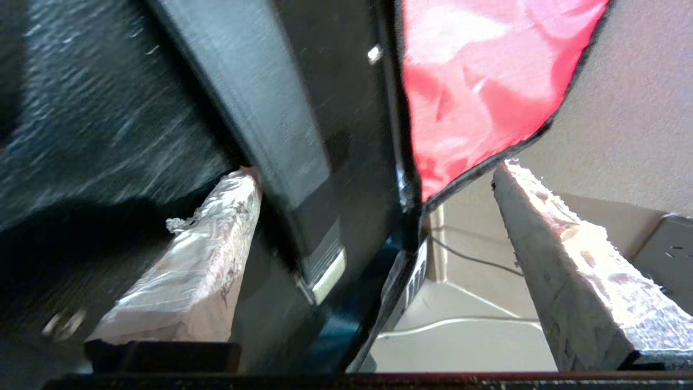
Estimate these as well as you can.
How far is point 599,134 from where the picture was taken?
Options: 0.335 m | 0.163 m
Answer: 0.335 m
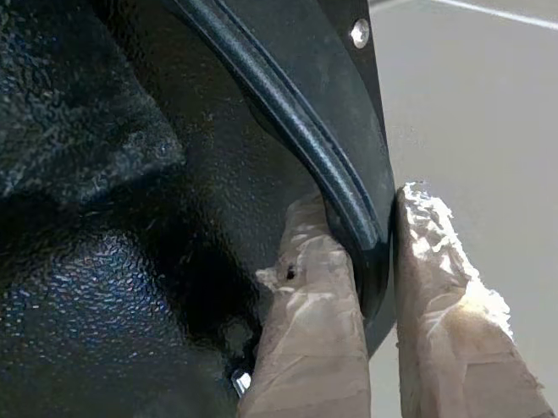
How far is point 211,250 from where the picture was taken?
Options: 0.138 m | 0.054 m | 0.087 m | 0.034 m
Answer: 0.138 m
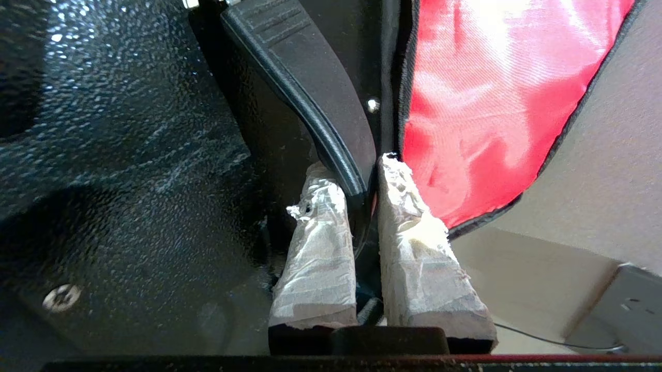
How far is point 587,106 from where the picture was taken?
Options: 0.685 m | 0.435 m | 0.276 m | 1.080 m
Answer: 0.276 m
